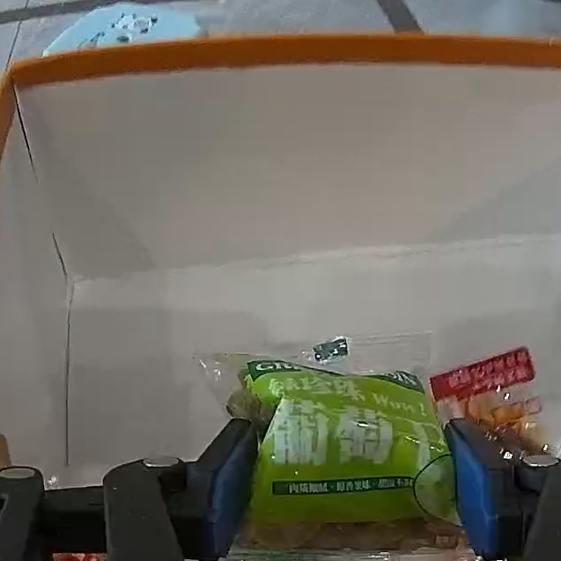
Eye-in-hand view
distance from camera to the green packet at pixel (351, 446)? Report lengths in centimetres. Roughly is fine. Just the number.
13
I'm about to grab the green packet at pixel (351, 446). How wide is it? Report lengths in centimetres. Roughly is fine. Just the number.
4
